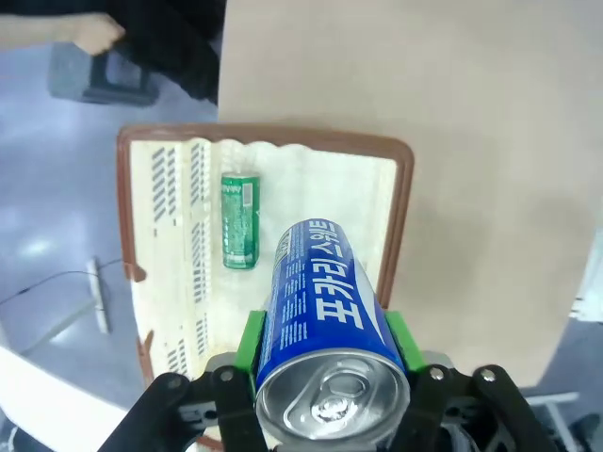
sensor-to-spot at pixel (311, 194) distance: 45.6 cm
distance the spot at pixel (137, 243) to the spot at pixel (311, 194): 23.7 cm
camera-nearest of the spot at pixel (22, 110) and the spot at pixel (31, 260): the spot at pixel (22, 110)
estimated depth of the spot at pixel (577, 221): 39.4 cm
distance the spot at pixel (577, 221) to the spot at pixel (115, 98): 142.9 cm
